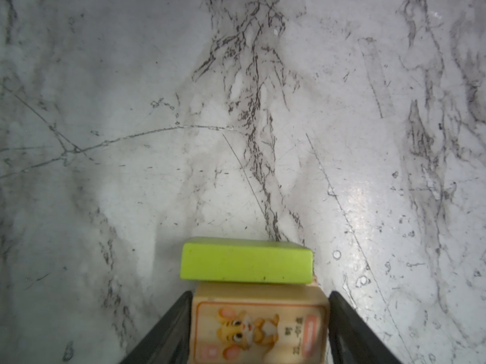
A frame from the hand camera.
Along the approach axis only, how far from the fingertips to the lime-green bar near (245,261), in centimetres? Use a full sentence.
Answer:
Depth-wise, along the approach, the lime-green bar near (245,261) lies in front of the fingers by 0.7 cm.
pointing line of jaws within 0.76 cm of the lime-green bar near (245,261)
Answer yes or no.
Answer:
No
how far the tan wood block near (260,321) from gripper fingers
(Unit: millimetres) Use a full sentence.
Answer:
The straight-line distance between the gripper tips and the tan wood block near (260,321) is 12 mm.
